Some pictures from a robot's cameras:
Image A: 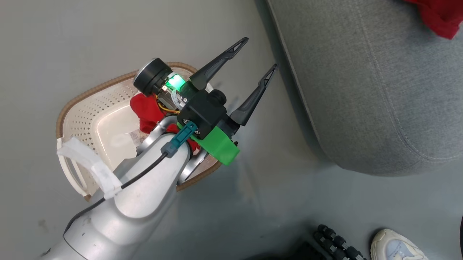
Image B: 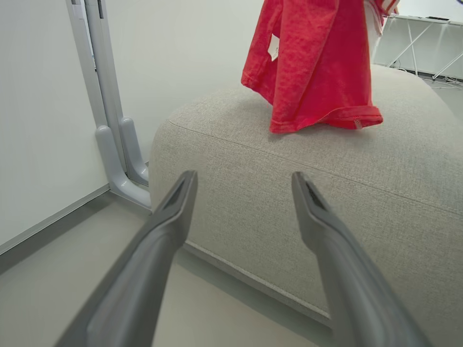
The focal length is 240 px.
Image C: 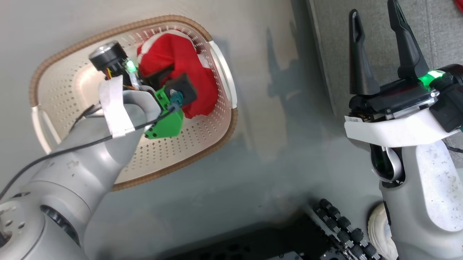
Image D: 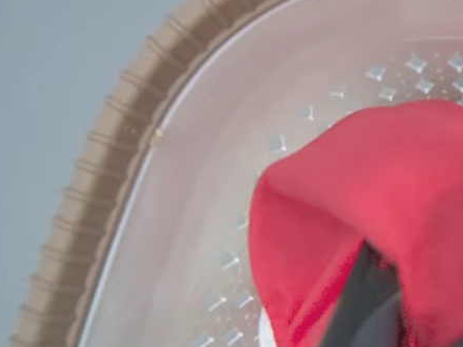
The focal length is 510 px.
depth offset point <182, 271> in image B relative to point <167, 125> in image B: 11 cm
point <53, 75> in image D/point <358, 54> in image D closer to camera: point <358, 54> in image D
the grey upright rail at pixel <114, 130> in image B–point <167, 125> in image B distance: 28 cm
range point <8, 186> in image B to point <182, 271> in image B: 38 cm
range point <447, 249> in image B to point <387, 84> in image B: 48 cm
